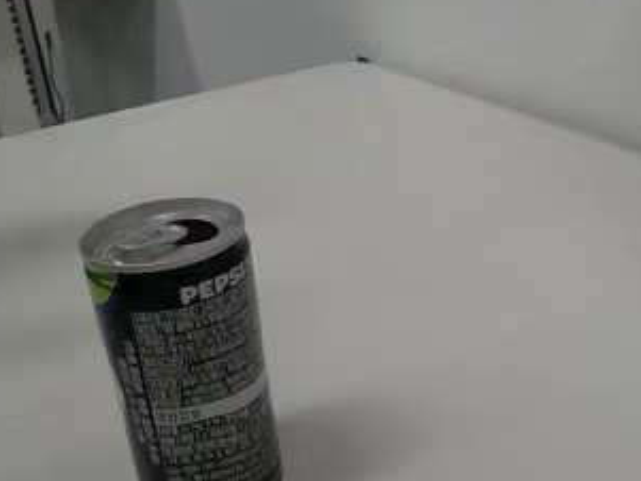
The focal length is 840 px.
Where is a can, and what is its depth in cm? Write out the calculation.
Position in the image: (184, 360)
Edges: (115, 383), (262, 346)
Span in pixels = sqrt((262 - 115)**2 + (383 - 346)**2) = 152 px
Physical span ~ 4.9 cm
Distance = focal length * physical span / span in pixels = 840 * 4.9 / 152 = 27.1 cm
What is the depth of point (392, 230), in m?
0.496
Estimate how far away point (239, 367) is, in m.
0.267
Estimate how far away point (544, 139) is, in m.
0.606
